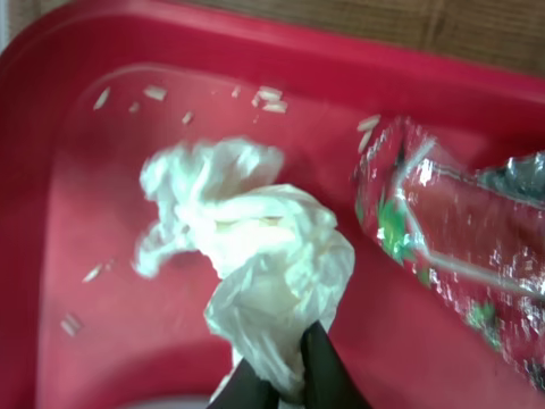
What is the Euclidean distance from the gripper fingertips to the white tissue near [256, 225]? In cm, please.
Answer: Approx. 3.0 cm
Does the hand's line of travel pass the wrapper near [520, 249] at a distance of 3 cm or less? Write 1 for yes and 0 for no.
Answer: 0
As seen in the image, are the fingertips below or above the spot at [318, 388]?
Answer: Above
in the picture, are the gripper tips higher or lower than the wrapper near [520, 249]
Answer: Lower
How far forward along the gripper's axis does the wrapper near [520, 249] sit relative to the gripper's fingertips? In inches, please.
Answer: Approx. 0.5 in
